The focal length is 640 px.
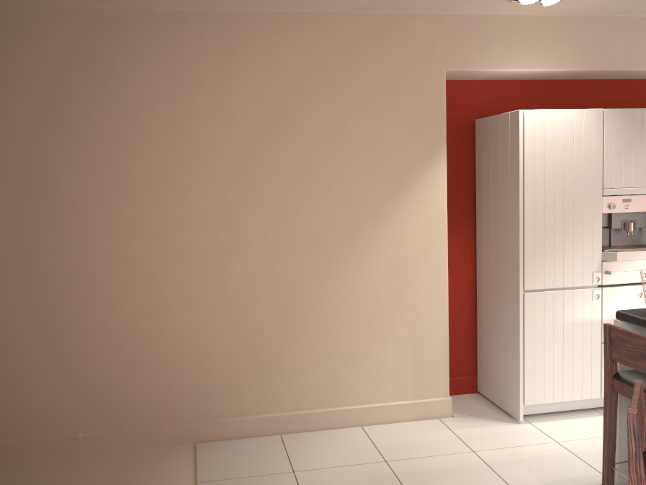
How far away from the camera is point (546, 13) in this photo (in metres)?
4.77

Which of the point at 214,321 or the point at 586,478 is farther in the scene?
the point at 214,321

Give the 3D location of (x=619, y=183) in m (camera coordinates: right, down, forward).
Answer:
(2.16, -0.43, 4.70)

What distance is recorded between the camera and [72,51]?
13.6ft

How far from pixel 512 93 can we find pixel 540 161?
37.4 inches

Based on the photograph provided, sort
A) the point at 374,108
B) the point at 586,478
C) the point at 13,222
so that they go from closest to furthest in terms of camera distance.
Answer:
the point at 586,478 → the point at 13,222 → the point at 374,108

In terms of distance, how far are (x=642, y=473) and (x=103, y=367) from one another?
3385mm

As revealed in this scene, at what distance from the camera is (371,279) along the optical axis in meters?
4.70

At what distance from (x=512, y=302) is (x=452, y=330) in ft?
2.42

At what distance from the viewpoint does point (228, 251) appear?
447cm

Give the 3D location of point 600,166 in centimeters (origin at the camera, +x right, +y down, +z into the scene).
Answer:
(200, -55, 466)

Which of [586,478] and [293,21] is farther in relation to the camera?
[293,21]

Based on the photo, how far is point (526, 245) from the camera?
4596 mm

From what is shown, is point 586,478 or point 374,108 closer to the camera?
point 586,478

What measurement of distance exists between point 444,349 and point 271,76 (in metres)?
2.39

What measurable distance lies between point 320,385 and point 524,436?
1471 mm

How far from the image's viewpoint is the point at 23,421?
429 cm

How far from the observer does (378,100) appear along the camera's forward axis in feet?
15.1

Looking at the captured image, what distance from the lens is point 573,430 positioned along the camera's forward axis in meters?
4.59

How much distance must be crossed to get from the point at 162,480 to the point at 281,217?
189cm

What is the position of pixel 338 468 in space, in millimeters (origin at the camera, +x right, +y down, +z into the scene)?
(95, 1433, 4078)

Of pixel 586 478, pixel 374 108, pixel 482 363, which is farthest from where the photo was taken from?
pixel 482 363

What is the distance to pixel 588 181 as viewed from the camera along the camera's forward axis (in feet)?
15.2
